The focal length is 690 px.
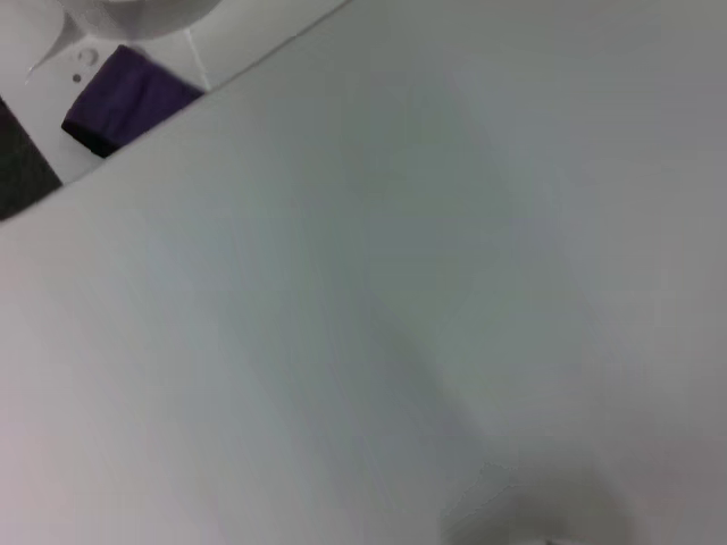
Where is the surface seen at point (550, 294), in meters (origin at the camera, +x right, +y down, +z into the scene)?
(0.052, 0.006, 0.198)

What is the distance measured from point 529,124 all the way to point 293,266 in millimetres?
79

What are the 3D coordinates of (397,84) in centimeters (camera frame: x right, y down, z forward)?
(0.7, -5.3, 19.4)

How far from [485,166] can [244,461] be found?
0.106 meters

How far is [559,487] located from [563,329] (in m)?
0.045

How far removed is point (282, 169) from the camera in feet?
0.625

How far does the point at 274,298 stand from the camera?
190 millimetres

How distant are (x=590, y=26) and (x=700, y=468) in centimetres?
13.3

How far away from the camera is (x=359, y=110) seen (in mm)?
193

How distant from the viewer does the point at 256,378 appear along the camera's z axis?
189 mm

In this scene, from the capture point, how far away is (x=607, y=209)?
7.89 inches

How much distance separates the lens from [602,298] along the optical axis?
0.657 feet

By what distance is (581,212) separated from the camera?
200 mm

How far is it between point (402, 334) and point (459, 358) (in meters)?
0.018

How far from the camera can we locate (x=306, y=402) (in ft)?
0.626

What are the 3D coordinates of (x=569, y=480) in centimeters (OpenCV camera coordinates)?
(5.7, 5.9, 19.9)

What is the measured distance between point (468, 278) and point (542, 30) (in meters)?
0.074

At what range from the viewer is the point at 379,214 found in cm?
19.3
